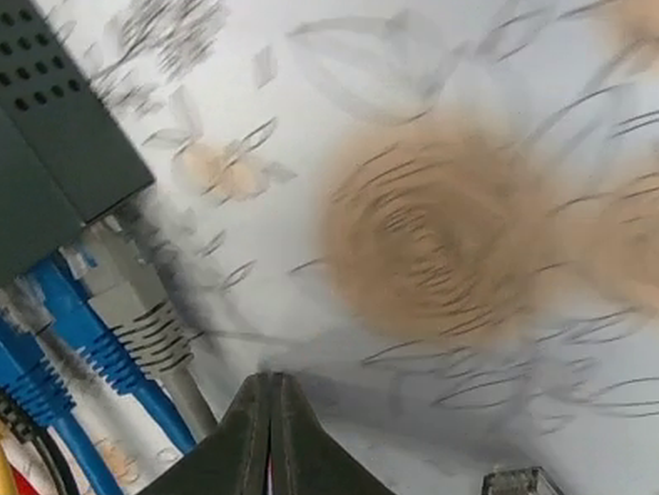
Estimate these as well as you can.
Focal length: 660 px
Q1. Pixel (x=618, y=24) further away than pixel (x=146, y=56)? Yes or no?
A1. no

Q2. Estimate the true distance between pixel (x=377, y=368) and pixel (x=127, y=479). (in m) Number only.
A2. 0.090

Q3. Which is nearer to us in this shot, pixel (x=377, y=368) or pixel (x=280, y=432)?
A3. pixel (x=280, y=432)

